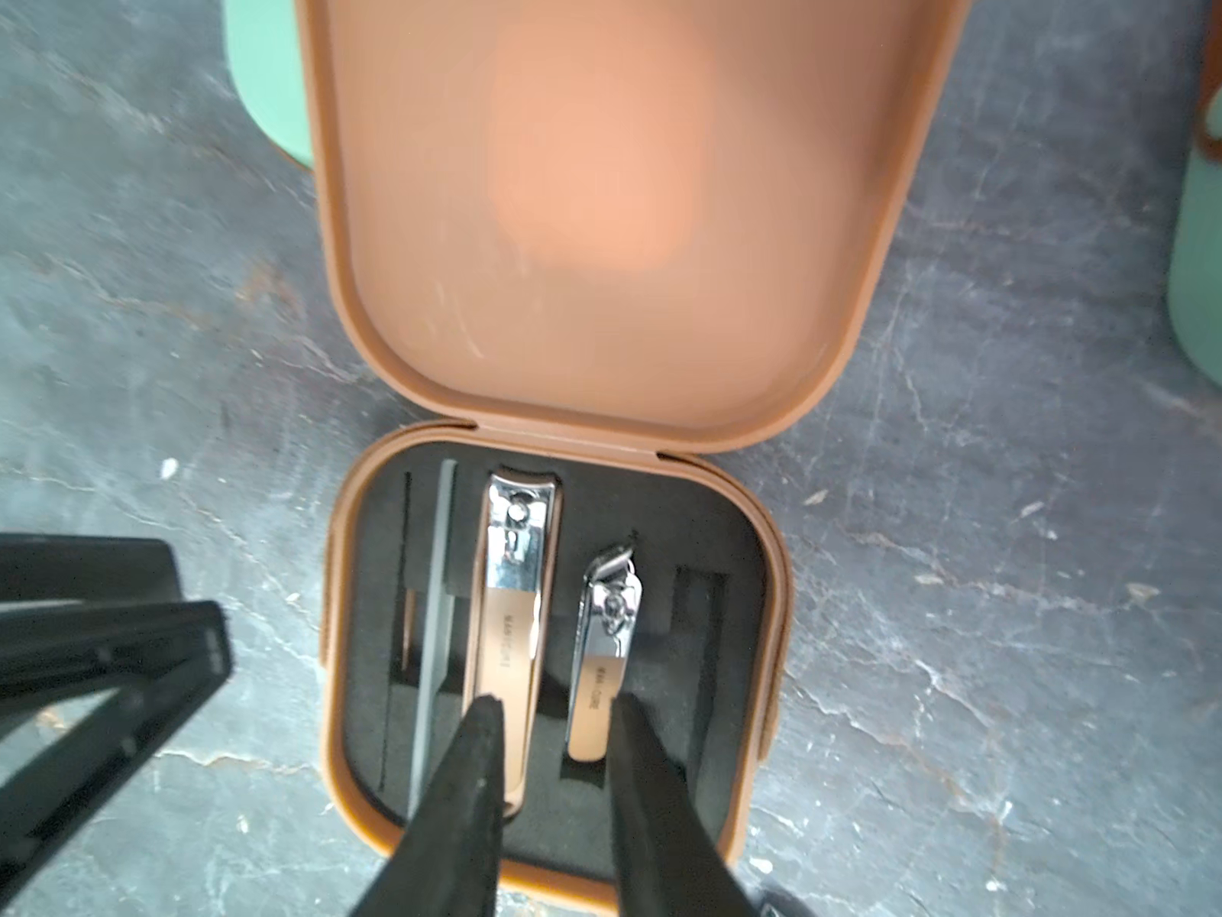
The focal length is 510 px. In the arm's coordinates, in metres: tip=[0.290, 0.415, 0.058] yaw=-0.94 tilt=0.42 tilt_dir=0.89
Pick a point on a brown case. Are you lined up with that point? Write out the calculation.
Brown case: pixel (613, 183)
Where the gripper would land: (576, 657)
Error right in the picture ≈ 0.008 m
Error up in the picture ≈ 0.097 m
Picture right, in the arm's axes = (cos(yaw), sin(yaw)) = (cos(-0.94), sin(-0.94)) = (0.590, -0.808)
Picture up, in the arm's axes = (-sin(yaw), cos(yaw)) = (0.808, 0.590)
Move = error right × picture right + error up × picture up = 0.008 × (0.590, -0.808) + 0.097 × (0.808, 0.590) = (0.083, 0.051) m
Goal = tip + move = (0.290, 0.415) + (0.083, 0.051) = (0.373, 0.466) m
Length of the move = √(0.083² + 0.051²) = 0.097 m
Lined up (within 0.02 m)? 0.097 ≥ 0.02, so no
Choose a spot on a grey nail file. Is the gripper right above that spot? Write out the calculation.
Grey nail file: pixel (441, 606)
Where the gripper would land: (576, 657)
Error right in the picture ≈ -0.035 m
Error up in the picture ≈ 0.010 m
Picture right, in the arm's axes = (cos(yaw), sin(yaw)) = (cos(-0.94), sin(-0.94)) = (0.590, -0.808)
Picture up, in the arm's axes = (-sin(yaw), cos(yaw)) = (0.808, 0.590)
Move = error right × picture right + error up × picture up = -0.035 × (0.590, -0.808) + 0.010 × (0.808, 0.590) = (-0.013, 0.034) m
Goal = tip + move = (0.290, 0.415) + (-0.013, 0.034) = (0.277, 0.449) m
Length of the move = √((-0.013)² + 0.034²) = 0.036 m
Lined up (within 0.02 m)? 0.036 ≥ 0.02, so no
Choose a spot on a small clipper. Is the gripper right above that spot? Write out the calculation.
Small clipper: pixel (613, 587)
Where the gripper would land: (576, 657)
Error right in the picture ≈ 0.009 m
Error up in the picture ≈ 0.017 m
Picture right, in the arm's axes = (cos(yaw), sin(yaw)) = (cos(-0.94), sin(-0.94)) = (0.590, -0.808)
Picture up, in the arm's axes = (-sin(yaw), cos(yaw)) = (0.808, 0.590)
Move = error right × picture right + error up × picture up = 0.009 × (0.590, -0.808) + 0.017 × (0.808, 0.590) = (0.019, 0.003) m
Goal = tip + move = (0.290, 0.415) + (0.019, 0.003) = (0.309, 0.418) m
Length of the move = √(0.019² + 0.003²) = 0.019 m
Lined up (within 0.02 m)? 0.019 < 0.02, so yes
